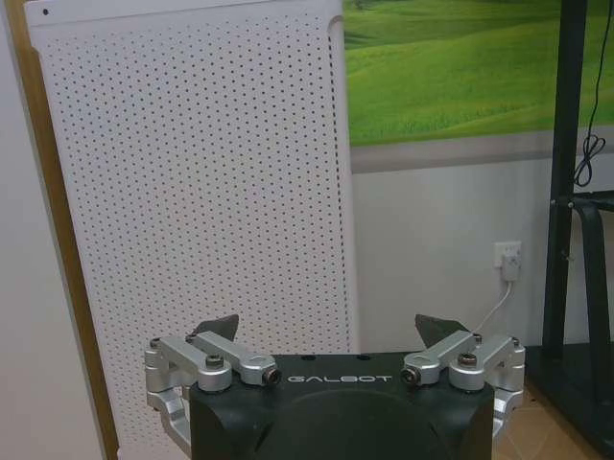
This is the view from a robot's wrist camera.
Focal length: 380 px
how far away is point (589, 69) from the camera in this shot
A) 178.3 inches
B) 43.2 inches
C) 87.8 inches
D) 362.0 inches
B
how far away is point (435, 97) from the camera in this shot
A) 45.0 inches
B) 21.2 inches
A
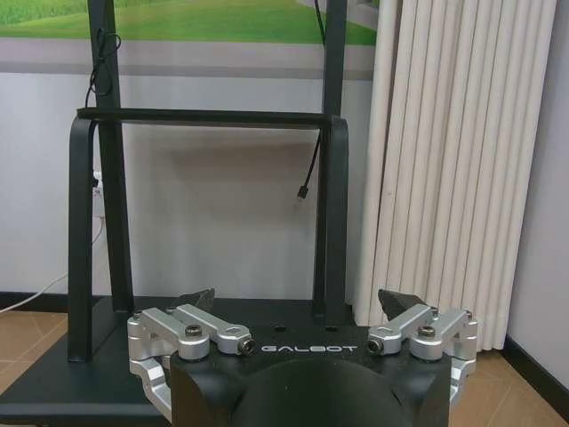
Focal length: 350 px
how far away is point (391, 161) from the camera in this shot
A) 31.6 inches
B) 10.6 inches
C) 18.3 inches
D) 6.1 inches
A
how far away is point (90, 327) from the camera in this shot
A) 127.6 inches
B) 60.2 inches
C) 13.4 inches
D) 28.4 inches
D
